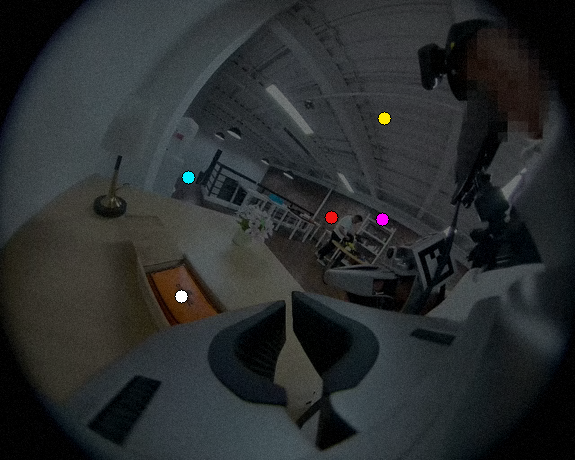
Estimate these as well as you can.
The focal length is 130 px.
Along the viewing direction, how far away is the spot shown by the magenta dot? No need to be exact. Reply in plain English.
The camera is separated from the spot shown by the magenta dot by 4.2 m.
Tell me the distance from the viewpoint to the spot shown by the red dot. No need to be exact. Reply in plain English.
The distance from the camera to the spot shown by the red dot is 4.8 m.
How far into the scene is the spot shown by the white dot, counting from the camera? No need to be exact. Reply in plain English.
The depth of the spot shown by the white dot is 0.2 m.
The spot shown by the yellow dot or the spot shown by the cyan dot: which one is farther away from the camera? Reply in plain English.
Between the spot shown by the yellow dot and the spot shown by the cyan dot, the one lying at greater depth is the spot shown by the cyan dot.
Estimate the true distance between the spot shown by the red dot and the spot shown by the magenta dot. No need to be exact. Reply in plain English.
The distance of the spot shown by the red dot from the spot shown by the magenta dot is about 1.8 m.
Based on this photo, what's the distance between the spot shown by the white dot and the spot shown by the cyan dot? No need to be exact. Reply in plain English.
Straight-line distance, the spot shown by the white dot to the spot shown by the cyan dot: 5.7 m.
